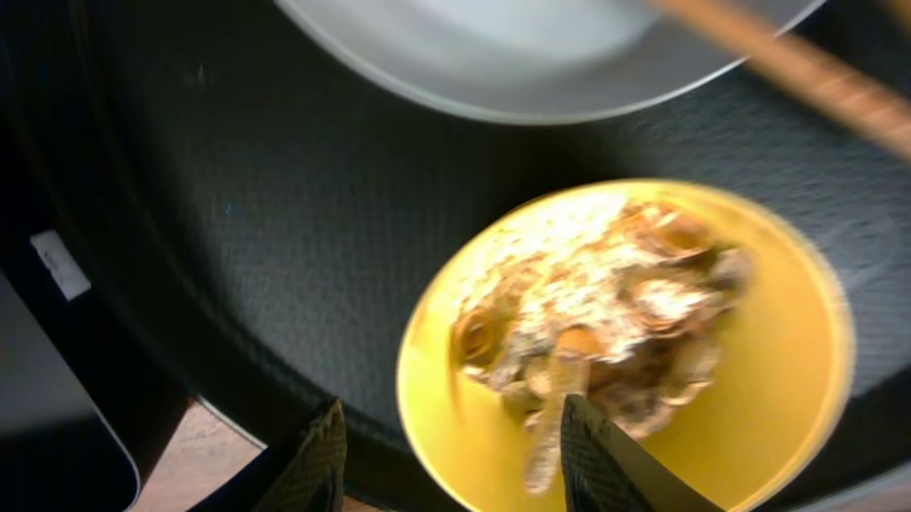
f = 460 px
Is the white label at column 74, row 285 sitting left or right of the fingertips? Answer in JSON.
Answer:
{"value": "left"}
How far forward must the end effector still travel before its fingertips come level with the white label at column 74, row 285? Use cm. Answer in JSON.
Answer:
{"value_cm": 6.9}
